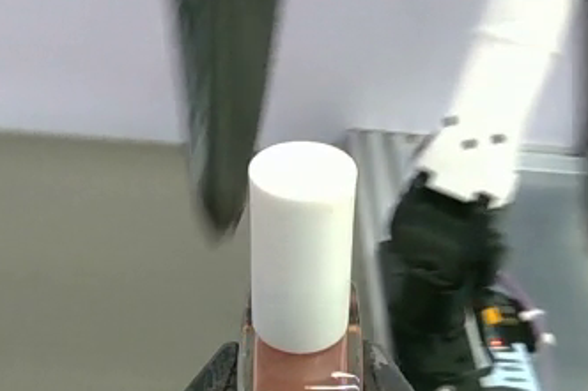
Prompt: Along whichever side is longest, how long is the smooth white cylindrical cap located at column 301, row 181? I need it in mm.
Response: Somewhere around 33 millimetres.

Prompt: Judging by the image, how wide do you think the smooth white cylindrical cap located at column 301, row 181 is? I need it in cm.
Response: Approximately 1.5 centimetres.

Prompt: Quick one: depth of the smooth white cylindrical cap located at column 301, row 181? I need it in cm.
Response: 9.6 centimetres.

